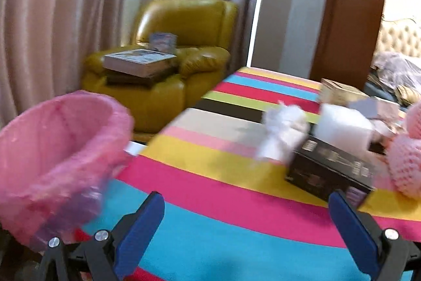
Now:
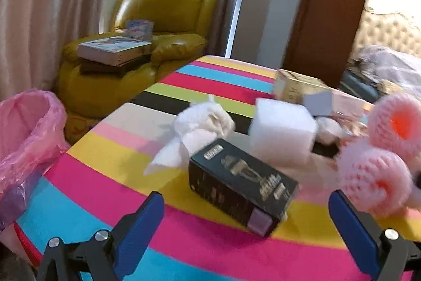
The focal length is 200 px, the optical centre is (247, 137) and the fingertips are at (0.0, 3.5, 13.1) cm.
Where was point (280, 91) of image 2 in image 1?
[328, 99]
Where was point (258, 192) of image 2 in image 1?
[352, 173]
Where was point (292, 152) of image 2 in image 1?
[353, 147]
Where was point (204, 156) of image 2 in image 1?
[304, 149]
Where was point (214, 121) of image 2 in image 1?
[300, 121]
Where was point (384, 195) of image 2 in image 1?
out of view
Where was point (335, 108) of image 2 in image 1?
[379, 112]
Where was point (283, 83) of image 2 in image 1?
[331, 91]
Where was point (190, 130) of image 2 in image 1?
[285, 129]
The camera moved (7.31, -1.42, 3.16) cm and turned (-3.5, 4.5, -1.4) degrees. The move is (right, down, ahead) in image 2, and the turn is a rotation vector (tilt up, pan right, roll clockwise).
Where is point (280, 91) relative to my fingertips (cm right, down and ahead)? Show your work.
Match in image 1: (328, 99)
Lens distortion: too large to triangulate
Estimated depth ~ 33.3 cm
Right of the camera ~ 5.7 cm
Down from the camera ~ -7.8 cm
From the fingertips = (right, down, depth) - fingertips = (5.7, -7.8, 33.3) - (0.0, 3.5, 13.1) = (5.7, -11.3, 20.2) cm
Between the fingers? no
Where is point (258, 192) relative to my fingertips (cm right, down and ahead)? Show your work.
Match in image 1: (352, 173)
Lens distortion: too large to triangulate
Estimated depth ~ 13.6 cm
Right of the camera ~ 0.8 cm
Down from the camera ~ 3.9 cm
From the fingertips = (right, down, depth) - fingertips = (0.8, 3.9, 13.6) - (0.0, 3.5, 13.1) = (0.8, 0.4, 0.5) cm
Between the fingers? yes
